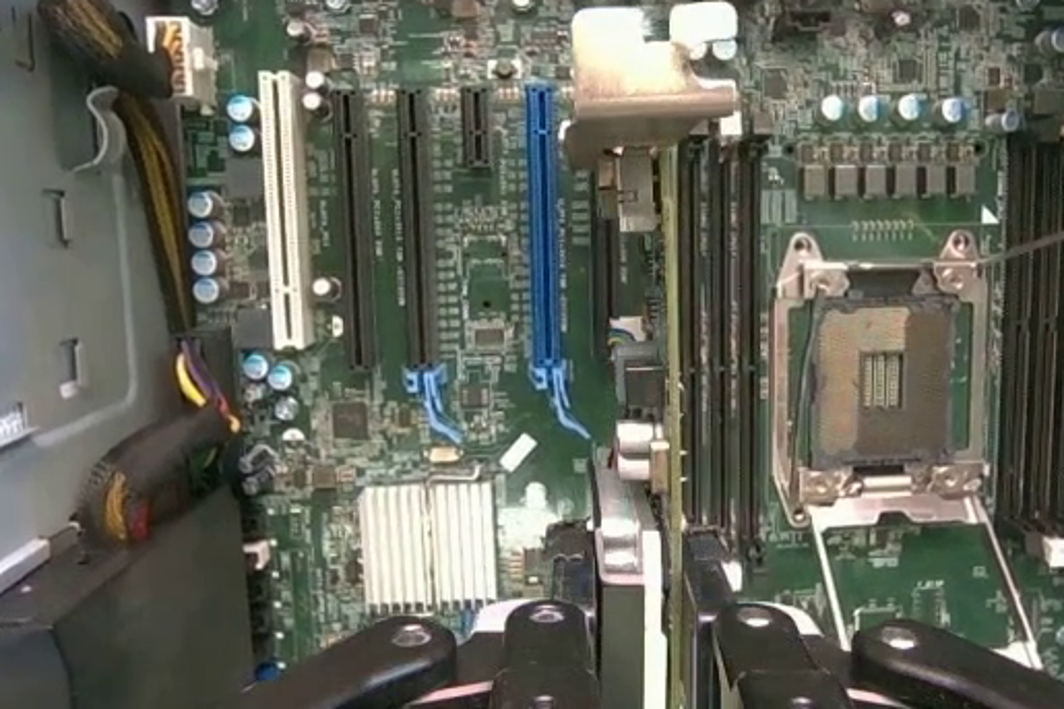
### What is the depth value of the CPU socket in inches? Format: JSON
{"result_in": 11.0}

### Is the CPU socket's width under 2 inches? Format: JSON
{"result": false}

